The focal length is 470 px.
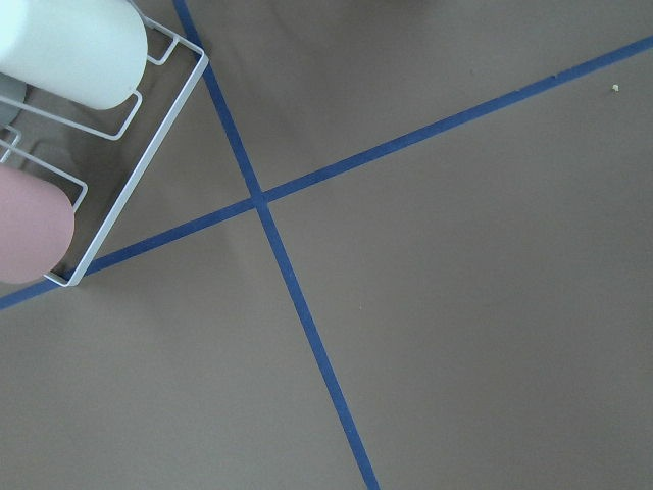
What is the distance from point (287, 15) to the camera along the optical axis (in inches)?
15.82

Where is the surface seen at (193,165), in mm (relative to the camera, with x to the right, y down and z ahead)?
(-113, -69, 401)

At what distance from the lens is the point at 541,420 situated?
388 millimetres

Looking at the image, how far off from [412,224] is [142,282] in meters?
0.232

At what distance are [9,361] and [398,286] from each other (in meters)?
0.335

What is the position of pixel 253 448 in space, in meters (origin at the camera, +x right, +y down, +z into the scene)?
(-0.061, 0.167, 0.394)

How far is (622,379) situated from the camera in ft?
1.270

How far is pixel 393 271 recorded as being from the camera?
395 mm

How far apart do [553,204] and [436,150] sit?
0.106m

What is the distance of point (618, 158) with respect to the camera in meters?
0.391

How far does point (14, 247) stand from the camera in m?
0.303

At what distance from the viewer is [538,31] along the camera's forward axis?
0.395 meters

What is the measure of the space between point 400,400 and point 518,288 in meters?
0.135

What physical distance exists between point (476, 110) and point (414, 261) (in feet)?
0.447

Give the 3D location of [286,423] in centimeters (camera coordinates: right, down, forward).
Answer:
(-3.4, 14.5, 39.4)

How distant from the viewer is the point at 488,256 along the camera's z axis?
393 millimetres

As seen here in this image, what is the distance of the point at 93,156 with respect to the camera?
15.83 inches

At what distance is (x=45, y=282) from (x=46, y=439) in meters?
0.132
